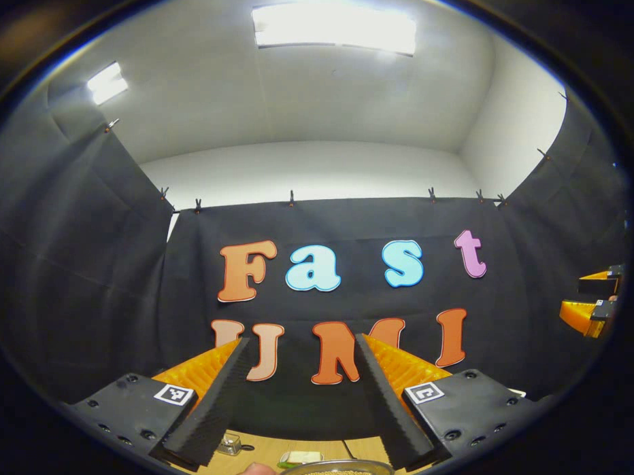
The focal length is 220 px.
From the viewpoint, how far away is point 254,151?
2.086 m

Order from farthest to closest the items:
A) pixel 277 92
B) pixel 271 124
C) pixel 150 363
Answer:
pixel 271 124 → pixel 277 92 → pixel 150 363

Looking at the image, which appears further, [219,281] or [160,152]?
[160,152]

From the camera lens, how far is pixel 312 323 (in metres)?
0.761

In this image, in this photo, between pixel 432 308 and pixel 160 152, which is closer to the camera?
pixel 432 308

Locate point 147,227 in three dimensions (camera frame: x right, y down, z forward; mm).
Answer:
(-768, -52, 775)

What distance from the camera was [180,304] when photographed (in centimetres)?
77.7

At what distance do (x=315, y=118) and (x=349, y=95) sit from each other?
475mm

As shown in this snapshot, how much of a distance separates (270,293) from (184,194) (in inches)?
67.31

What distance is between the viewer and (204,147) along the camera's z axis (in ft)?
7.002

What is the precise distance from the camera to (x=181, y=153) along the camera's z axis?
213.3 cm

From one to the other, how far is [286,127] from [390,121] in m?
1.165

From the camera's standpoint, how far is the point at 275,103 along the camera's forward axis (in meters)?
1.729

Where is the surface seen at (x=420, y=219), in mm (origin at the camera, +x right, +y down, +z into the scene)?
(475, -95, 918)

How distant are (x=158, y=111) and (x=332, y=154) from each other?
1.970 meters

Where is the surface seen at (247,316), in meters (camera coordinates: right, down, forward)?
(-0.270, 0.360, 0.784)

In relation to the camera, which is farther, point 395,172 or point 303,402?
point 395,172

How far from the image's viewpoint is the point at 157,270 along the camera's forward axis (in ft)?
2.630

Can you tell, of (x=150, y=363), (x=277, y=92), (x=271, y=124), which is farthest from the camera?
(x=271, y=124)

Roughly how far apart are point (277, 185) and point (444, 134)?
2146 millimetres

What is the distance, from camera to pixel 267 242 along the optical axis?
92.1 cm

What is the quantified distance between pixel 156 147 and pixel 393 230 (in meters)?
2.803

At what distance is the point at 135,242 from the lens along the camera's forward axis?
67.4 centimetres
